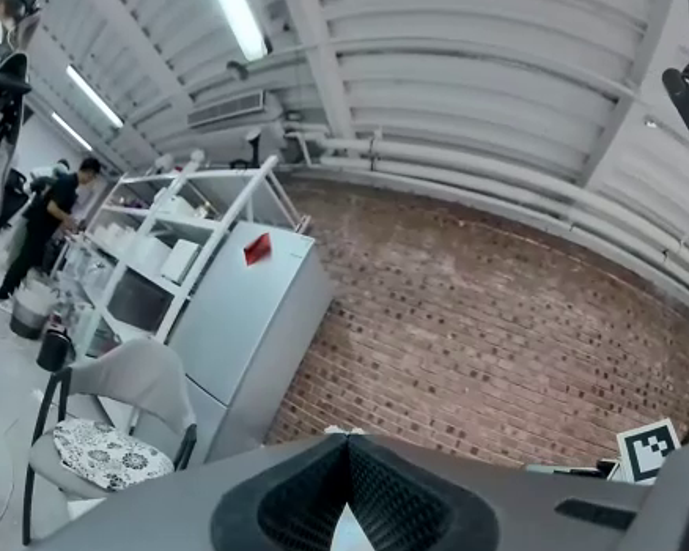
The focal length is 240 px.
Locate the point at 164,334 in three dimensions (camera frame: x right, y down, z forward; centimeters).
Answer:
(-93.6, 27.5, 103.1)

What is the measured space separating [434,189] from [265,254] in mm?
1350

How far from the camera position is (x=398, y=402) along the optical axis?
1.23 m

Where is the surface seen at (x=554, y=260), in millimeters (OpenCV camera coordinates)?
(1525, -167, 1430)

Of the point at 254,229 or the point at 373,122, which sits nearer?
the point at 254,229

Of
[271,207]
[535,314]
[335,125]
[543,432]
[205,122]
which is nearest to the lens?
[543,432]

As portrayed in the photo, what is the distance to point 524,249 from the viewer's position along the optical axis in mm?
1519

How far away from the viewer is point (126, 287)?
4.532ft

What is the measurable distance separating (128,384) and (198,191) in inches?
69.15

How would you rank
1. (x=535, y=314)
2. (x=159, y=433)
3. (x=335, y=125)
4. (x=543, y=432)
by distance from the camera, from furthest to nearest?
(x=335, y=125) > (x=535, y=314) > (x=543, y=432) > (x=159, y=433)

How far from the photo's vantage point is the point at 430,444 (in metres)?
1.07

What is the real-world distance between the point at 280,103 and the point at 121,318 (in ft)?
7.46

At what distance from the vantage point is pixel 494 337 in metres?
1.28

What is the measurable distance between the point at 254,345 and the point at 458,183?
1.67 metres

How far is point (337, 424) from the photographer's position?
48.53 inches

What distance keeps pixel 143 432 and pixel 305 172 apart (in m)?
2.44

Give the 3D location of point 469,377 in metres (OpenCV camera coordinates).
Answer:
(0.738, 0.572, 1.210)

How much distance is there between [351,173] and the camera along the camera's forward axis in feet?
6.98

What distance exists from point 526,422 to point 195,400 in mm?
1760

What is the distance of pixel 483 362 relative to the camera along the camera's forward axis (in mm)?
1231

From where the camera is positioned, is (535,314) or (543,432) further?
(535,314)

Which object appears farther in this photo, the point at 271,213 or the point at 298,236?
the point at 271,213

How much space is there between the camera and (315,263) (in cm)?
120.6
